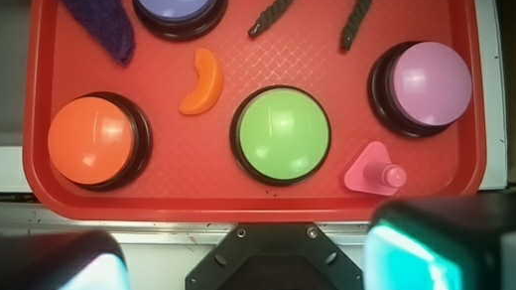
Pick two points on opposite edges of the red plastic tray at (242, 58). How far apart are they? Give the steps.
Actual size: about 40.2 cm
Endpoints: (29, 58), (478, 58)
Size in the image = 478 - 29 = 449 px
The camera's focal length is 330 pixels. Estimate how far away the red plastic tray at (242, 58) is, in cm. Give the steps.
Depth = focal length * actual size / size in the image = 330 * 40.2 / 449 = 29.5 cm
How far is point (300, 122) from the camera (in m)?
0.255
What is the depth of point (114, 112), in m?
0.256
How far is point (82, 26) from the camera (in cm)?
28.8
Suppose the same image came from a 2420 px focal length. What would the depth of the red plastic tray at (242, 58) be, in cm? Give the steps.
Depth = focal length * actual size / size in the image = 2420 * 40.2 / 449 = 216.7 cm
